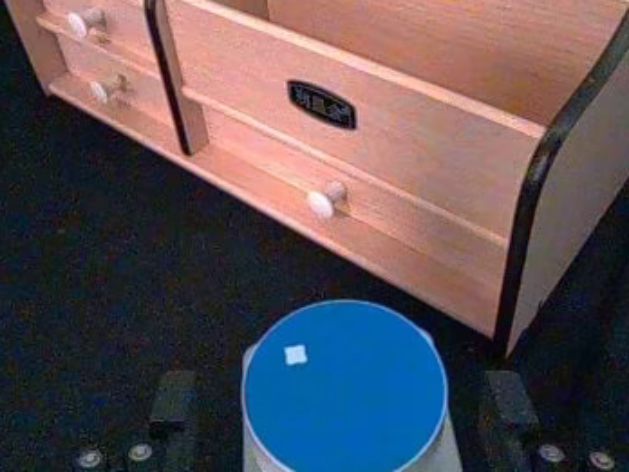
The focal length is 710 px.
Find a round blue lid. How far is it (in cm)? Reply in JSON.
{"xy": [344, 384], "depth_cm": 18.6}
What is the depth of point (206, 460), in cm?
23.5
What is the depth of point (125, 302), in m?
0.284
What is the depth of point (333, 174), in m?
0.279
